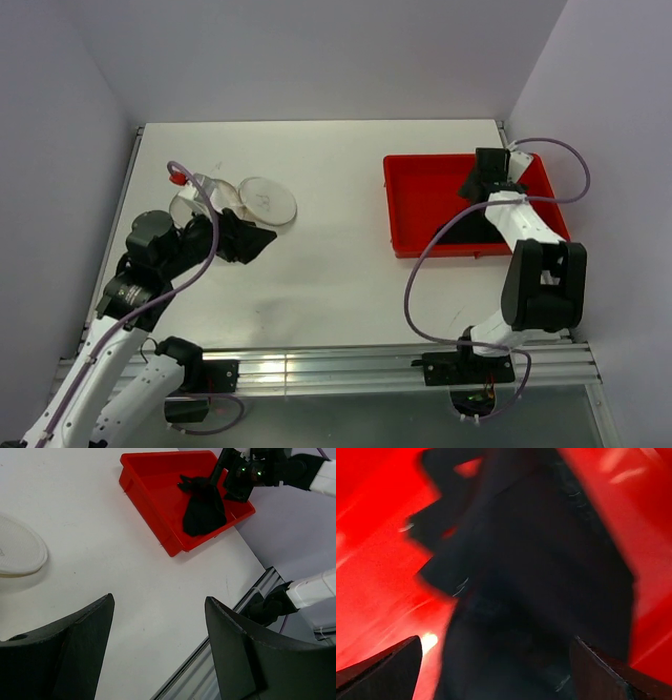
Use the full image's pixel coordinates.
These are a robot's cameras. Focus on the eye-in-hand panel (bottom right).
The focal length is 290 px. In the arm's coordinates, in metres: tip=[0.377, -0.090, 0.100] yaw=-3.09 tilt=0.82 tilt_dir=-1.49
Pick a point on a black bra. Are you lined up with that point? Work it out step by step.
Black bra: at (536, 617)
Where the gripper would land if lowered vertically: (503, 626)
Error right in the picture ~ 0.027 m
Error up in the picture ~ 0.006 m
Picture right, in the arm's axes = (cos(yaw), sin(yaw)) = (cos(-3.09), sin(-3.09)) = (-0.999, -0.052)
Picture up, in the arm's axes = (-sin(yaw), cos(yaw)) = (0.052, -0.999)
Move = error right * picture right + error up * picture up = 0.027 * (-0.999, -0.052) + 0.006 * (0.052, -0.999) = (-0.027, -0.007) m
Goal = tip + move = (0.377, -0.090) + (-0.027, -0.007) = (0.350, -0.097) m
Length of the move = sqrt((-0.027)**2 + (-0.007)**2) = 0.028 m
Lined up (within 0.02 m)? 0.028 >= 0.02, so no
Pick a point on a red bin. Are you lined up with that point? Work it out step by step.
Red bin: at (338, 523)
Where the gripper would land if lowered vertically: (503, 626)
Error right in the picture ~ -0.133 m
Error up in the picture ~ 0.083 m
Picture right, in the arm's axes = (cos(yaw), sin(yaw)) = (cos(-3.09), sin(-3.09)) = (-0.999, -0.052)
Picture up, in the arm's axes = (-sin(yaw), cos(yaw)) = (0.052, -0.999)
Move = error right * picture right + error up * picture up = -0.133 * (-0.999, -0.052) + 0.083 * (0.052, -0.999) = (0.137, -0.076) m
Goal = tip + move = (0.377, -0.090) + (0.137, -0.076) = (0.514, -0.166) m
Length of the move = sqrt(0.137**2 + (-0.076)**2) = 0.157 m
Lined up (within 0.02 m)? 0.157 >= 0.02, so no
